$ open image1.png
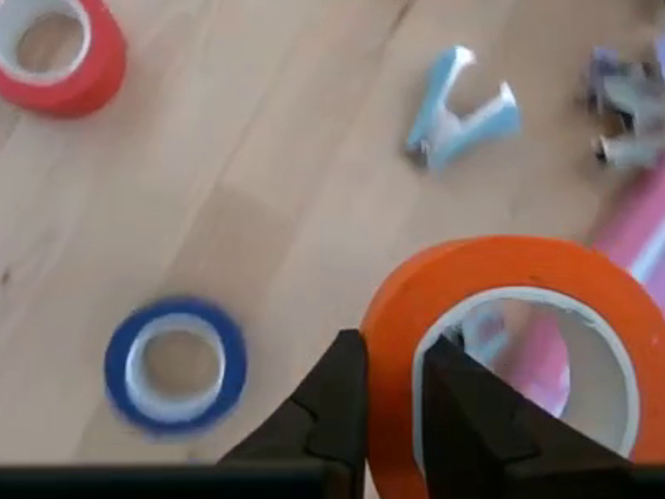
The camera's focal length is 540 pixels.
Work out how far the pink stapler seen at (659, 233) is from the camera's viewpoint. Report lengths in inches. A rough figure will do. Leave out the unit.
10
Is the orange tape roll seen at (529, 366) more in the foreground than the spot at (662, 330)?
no
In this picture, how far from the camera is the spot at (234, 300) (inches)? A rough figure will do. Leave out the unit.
10
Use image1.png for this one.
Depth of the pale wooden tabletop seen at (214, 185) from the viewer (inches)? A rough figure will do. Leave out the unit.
10
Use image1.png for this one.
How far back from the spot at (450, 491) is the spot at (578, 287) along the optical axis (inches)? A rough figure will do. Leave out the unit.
1
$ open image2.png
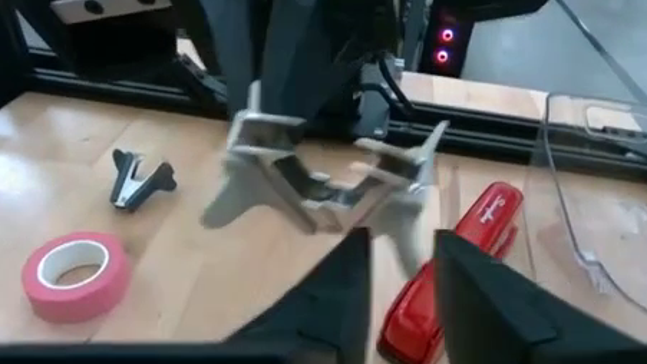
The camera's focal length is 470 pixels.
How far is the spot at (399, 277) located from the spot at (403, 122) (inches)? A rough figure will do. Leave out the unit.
8
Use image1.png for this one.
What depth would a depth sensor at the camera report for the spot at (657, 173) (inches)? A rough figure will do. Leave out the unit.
11
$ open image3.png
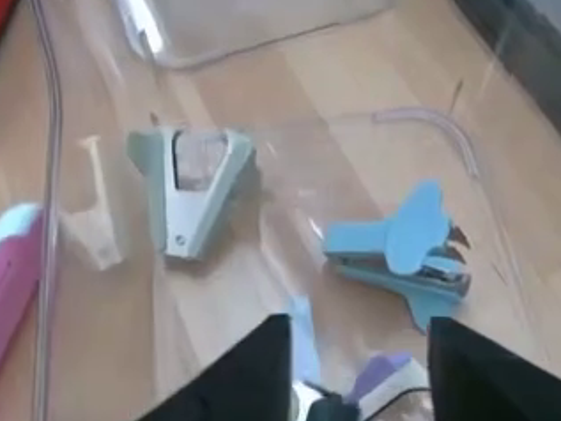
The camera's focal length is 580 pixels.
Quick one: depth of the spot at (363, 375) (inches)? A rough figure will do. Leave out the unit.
8
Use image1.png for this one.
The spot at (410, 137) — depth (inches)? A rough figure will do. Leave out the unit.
11
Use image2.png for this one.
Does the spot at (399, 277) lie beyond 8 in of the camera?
yes
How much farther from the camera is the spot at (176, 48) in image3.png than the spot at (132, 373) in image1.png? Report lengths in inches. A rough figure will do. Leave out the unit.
2
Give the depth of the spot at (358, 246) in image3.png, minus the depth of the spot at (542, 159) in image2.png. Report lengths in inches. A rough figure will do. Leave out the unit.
-11
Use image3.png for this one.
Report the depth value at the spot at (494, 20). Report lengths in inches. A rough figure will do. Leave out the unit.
11
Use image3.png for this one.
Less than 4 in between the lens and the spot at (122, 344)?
no
